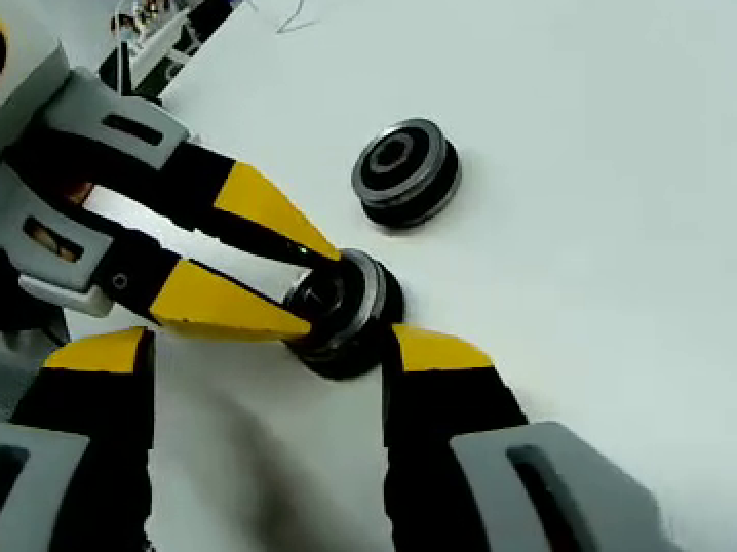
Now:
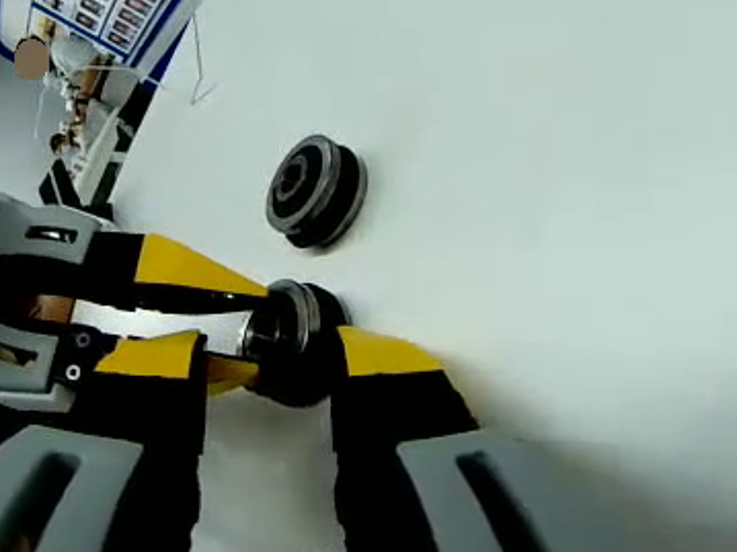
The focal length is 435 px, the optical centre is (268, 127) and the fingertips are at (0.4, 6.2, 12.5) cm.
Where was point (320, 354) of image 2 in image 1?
[371, 337]
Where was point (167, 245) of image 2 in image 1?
[256, 178]
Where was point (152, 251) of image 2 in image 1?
[240, 180]
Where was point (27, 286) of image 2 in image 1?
[87, 173]
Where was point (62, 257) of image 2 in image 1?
[139, 156]
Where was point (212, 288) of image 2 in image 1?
[289, 236]
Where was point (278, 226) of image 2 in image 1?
[361, 195]
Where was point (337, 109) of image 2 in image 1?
[445, 98]
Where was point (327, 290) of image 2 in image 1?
[392, 274]
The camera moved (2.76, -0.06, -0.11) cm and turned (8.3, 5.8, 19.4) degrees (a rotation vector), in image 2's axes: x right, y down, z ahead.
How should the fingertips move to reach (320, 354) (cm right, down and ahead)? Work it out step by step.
In image 1: (371, 337)
Lens distortion: too large to triangulate
Estimated depth ≈ 11.6 cm
Right of the camera ≈ 1.5 cm
Down from the camera ≈ 6.7 cm
Offset = (right, down, depth) - fingertips = (1.5, 6.7, 11.6) - (0.4, 6.2, 12.5) = (1.1, 0.5, -0.9) cm
Would closing now pinch that exact spot? yes
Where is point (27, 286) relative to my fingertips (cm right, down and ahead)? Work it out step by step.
In image 1: (87, 173)
Lens distortion: too large to triangulate
Estimated depth ≈ 15.3 cm
Right of the camera ≈ -10.1 cm
Down from the camera ≈ 6.6 cm
Offset = (right, down, depth) - fingertips = (-10.1, 6.6, 15.3) - (0.4, 6.2, 12.5) = (-10.5, 0.4, 2.8) cm
Would closing now pinch that exact spot? no
